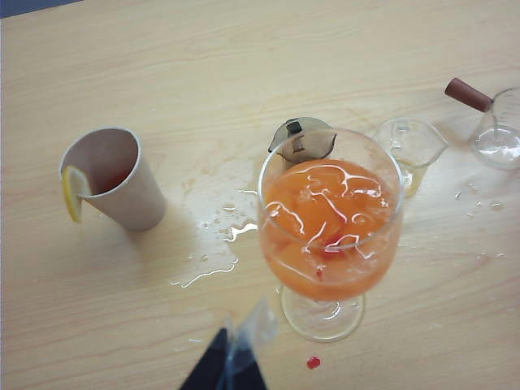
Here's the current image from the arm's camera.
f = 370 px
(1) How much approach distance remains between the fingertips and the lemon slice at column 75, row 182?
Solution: 20.6 cm.
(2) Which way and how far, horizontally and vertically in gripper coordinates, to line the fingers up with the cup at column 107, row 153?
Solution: To line the gripper up with the cup at column 107, row 153 in its own frame, it should move 15.1 cm left and 6.2 cm down.
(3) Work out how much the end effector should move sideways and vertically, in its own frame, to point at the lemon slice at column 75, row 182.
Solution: Move the gripper 15.0 cm left and 5.8 cm down.
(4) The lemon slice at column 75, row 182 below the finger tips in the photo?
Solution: No.
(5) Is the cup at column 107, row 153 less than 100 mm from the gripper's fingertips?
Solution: No
